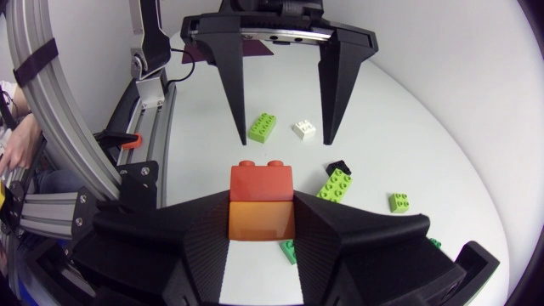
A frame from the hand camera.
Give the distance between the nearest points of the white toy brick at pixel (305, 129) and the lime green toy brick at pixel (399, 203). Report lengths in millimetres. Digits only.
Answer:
190
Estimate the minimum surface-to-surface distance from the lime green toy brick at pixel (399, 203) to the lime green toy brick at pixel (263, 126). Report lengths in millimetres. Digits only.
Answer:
250
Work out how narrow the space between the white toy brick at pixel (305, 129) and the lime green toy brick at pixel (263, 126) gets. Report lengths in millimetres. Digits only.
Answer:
36
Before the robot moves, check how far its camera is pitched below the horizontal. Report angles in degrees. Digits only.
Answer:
49
